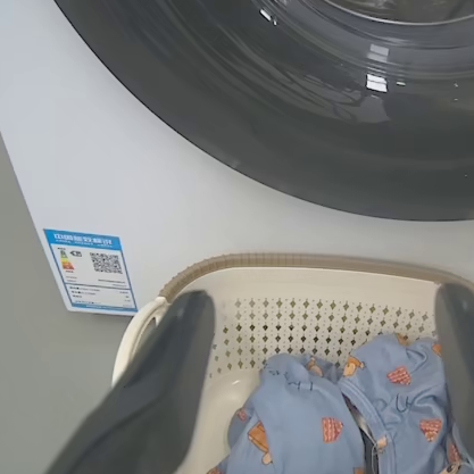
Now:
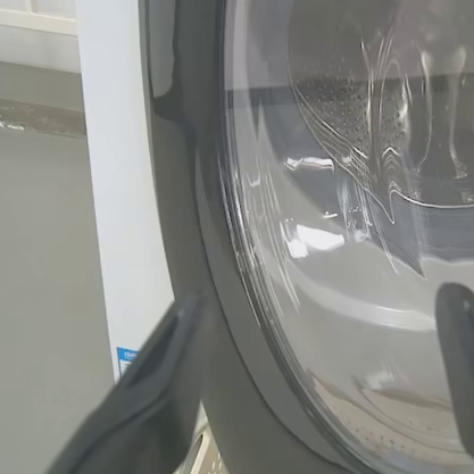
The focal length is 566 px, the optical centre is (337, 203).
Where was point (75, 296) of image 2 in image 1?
[3, 180]
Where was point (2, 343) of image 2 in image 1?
out of view
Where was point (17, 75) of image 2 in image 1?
out of view
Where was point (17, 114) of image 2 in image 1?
out of view
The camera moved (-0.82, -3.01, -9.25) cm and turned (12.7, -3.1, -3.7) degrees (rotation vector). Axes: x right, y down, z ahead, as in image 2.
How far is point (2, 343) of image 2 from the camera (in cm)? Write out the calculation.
In image 1: out of view, so can't triangulate
Estimated depth: about 72.7 cm
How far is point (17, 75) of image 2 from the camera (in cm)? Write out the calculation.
In image 1: out of view, so can't triangulate
Estimated depth: about 128.5 cm
